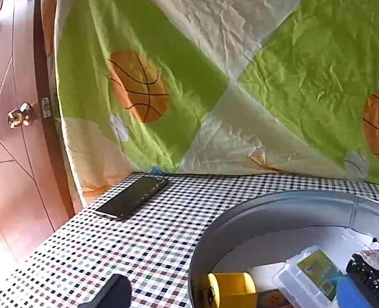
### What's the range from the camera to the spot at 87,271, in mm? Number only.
284

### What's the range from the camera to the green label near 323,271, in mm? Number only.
172

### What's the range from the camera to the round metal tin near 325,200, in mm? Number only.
280

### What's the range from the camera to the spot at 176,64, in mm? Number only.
471

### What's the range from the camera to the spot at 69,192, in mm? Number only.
661

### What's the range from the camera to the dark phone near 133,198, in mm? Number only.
459

